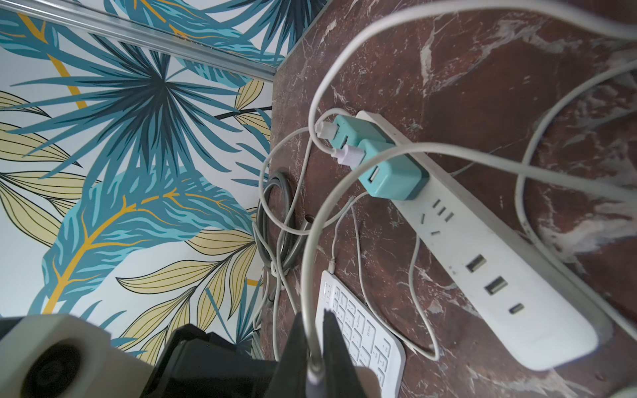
[INFO] closest between pixel (418,197) and pixel (547,173): pixel (547,173)
[INFO] real distance pixel (483,114) to pixel (314,207) (cm): 26
[INFO] depth offset pixel (92,178) relative to pixel (483,114) (cm): 33
[INFO] distance camera to pixel (314,207) (cm): 38
[INFO] depth order pixel (536,354) vs pixel (285,34) - farther: pixel (285,34)
